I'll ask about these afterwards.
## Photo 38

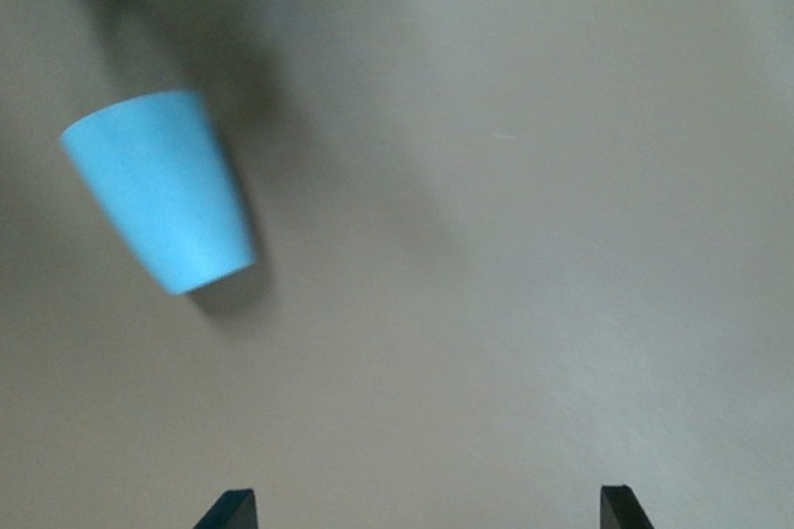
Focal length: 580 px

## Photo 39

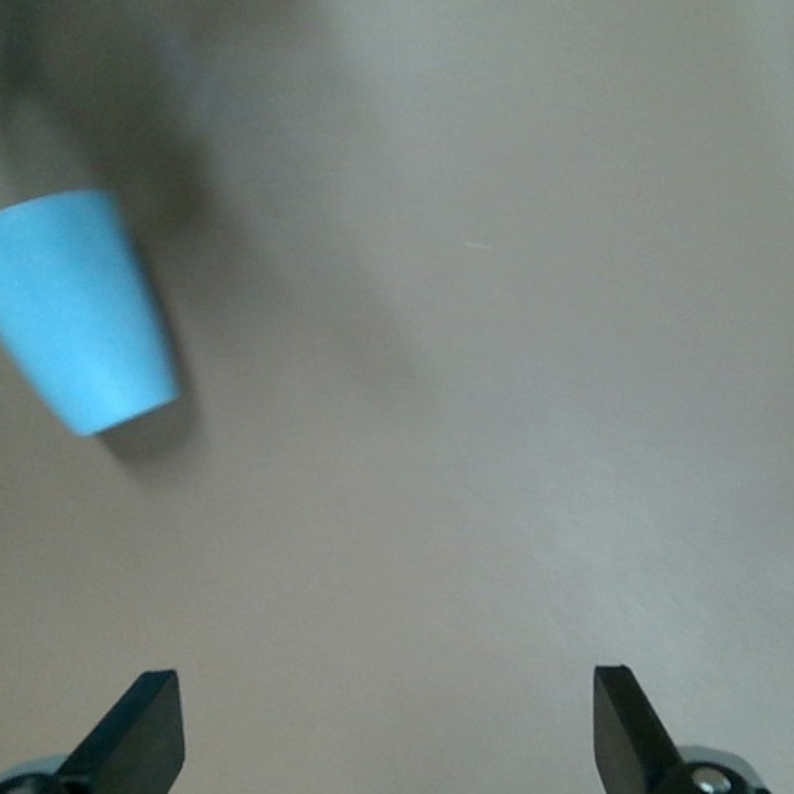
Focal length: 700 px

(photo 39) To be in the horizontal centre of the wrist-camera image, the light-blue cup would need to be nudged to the right.
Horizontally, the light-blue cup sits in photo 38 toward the left.
